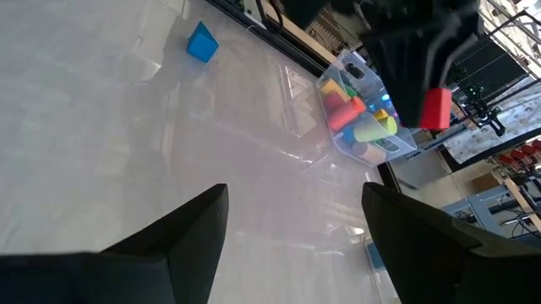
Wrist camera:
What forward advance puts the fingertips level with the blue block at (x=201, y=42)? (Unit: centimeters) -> Ignoring sideways offset, the blue block at (x=201, y=42) is ahead of the fingertips along the approach axis by 25 centimeters.
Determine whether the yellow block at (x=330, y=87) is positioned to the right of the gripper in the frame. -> Yes
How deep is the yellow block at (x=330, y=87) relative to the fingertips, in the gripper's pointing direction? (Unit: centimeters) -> Along the tool axis, the yellow block at (x=330, y=87) sits beyond the tool tip by 42 centimeters.
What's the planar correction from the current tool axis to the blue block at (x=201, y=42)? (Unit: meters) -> The alignment correction needed for the blue block at (x=201, y=42) in the gripper's own frame is 0.09 meters left and 0.06 meters up.
